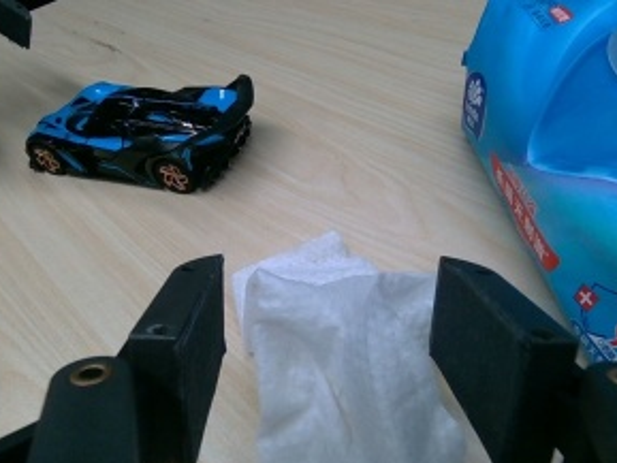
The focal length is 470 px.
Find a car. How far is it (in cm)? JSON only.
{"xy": [141, 135], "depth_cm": 24.6}
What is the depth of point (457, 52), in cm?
30.9
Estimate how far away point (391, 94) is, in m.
0.285
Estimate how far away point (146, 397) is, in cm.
7.1
